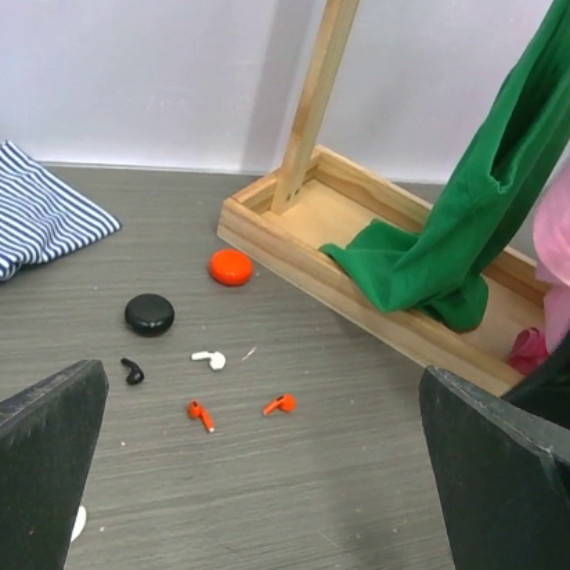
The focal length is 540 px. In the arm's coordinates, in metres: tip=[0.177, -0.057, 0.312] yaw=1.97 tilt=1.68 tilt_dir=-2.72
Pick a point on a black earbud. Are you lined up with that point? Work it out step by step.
Black earbud: at (137, 375)
Going straight down, the gripper lands: below the image
Error right in the image ≈ -0.054 m
Error up in the image ≈ 0.219 m
Image right, in the arm's axes = (cos(yaw), sin(yaw)) = (cos(1.97), sin(1.97)) = (-0.389, 0.921)
Image up, in the arm's axes = (-sin(yaw), cos(yaw)) = (-0.921, -0.389)
Move = error right × image right + error up × image up = -0.054 × (-0.389, 0.921) + 0.219 × (-0.921, -0.389) = (-0.181, -0.135) m
Target = tip + move = (0.177, -0.057) + (-0.181, -0.135) = (-0.004, -0.192) m
Distance to move = √((-0.181)² + (-0.135)²) = 0.226 m
Lined up (within 0.02 m)? 0.226 ≥ 0.02, so no
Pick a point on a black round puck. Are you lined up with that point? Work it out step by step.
Black round puck: at (150, 316)
Going straight down, the gripper lands: below the image
Error right in the image ≈ -0.055 m
Error up in the image ≈ 0.284 m
Image right, in the arm's axes = (cos(yaw), sin(yaw)) = (cos(1.97), sin(1.97)) = (-0.389, 0.921)
Image up, in the arm's axes = (-sin(yaw), cos(yaw)) = (-0.921, -0.389)
Move = error right × image right + error up × image up = -0.055 × (-0.389, 0.921) + 0.284 × (-0.921, -0.389) = (-0.240, -0.161) m
Target = tip + move = (0.177, -0.057) + (-0.240, -0.161) = (-0.063, -0.218) m
Distance to move = √((-0.240)² + (-0.161)²) = 0.289 m
Lined up (within 0.02 m)? 0.289 ≥ 0.02, so no
